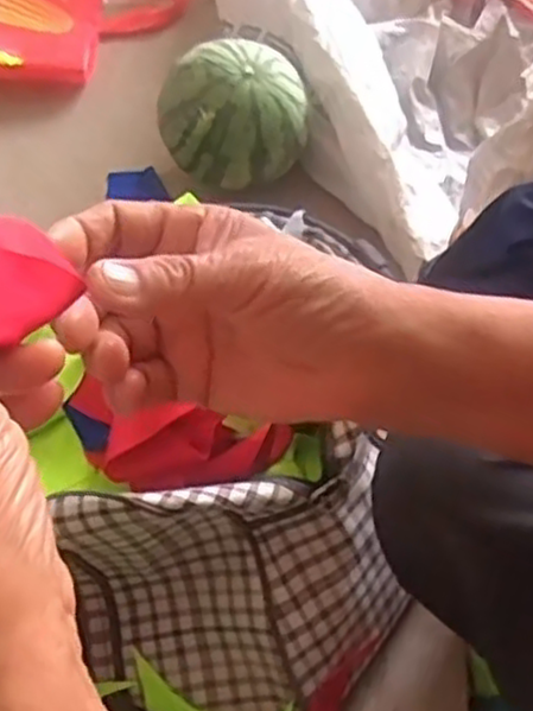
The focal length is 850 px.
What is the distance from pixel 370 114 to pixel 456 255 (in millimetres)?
233

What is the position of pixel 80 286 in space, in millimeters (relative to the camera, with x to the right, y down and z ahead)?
(-59, -22, 270)

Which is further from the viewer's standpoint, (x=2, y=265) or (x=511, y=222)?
(x=511, y=222)

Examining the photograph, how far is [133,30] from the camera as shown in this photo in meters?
1.203

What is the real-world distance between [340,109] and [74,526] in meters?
0.599

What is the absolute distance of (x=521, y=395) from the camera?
1.057ft

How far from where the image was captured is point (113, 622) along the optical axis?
67.8cm

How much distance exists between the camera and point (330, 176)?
1.016 meters

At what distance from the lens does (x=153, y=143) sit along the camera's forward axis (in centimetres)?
104.7

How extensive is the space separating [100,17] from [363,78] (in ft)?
1.505

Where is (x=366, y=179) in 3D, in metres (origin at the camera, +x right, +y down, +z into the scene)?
(0.110, -0.194, 0.934)

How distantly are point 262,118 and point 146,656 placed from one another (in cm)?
55.7

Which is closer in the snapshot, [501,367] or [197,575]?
[501,367]

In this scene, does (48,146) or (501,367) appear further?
(48,146)

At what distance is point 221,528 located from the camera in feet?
2.092

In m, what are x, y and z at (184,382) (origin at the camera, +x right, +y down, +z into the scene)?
(-0.032, 0.011, 0.334)

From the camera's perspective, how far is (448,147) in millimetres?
1041

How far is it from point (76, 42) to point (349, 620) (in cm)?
87.4

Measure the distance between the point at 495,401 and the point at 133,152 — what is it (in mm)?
816

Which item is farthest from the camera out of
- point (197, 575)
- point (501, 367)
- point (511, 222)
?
point (511, 222)

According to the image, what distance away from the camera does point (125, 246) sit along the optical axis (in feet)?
1.042

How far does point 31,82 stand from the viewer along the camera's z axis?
1104 millimetres

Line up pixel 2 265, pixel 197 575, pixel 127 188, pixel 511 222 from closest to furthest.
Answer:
pixel 2 265 → pixel 197 575 → pixel 511 222 → pixel 127 188
